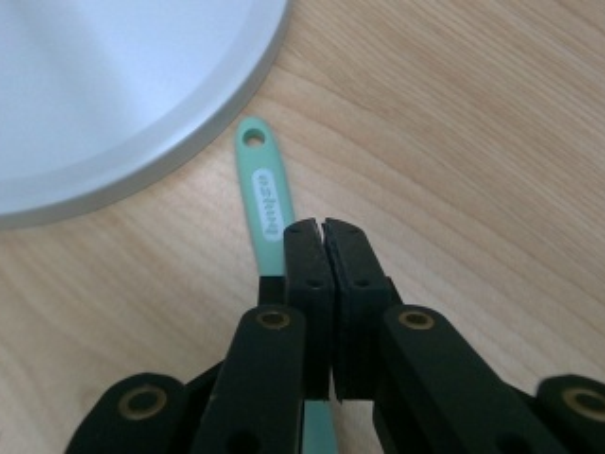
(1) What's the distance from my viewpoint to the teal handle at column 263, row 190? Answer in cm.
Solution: 13.5
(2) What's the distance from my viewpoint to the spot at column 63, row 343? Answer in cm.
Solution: 12.4
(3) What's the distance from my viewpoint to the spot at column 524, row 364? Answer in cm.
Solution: 12.9
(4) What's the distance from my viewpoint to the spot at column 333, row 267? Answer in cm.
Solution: 8.8
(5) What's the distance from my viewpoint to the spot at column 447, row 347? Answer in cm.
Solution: 6.3
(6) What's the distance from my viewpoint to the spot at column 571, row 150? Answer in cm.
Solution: 15.0
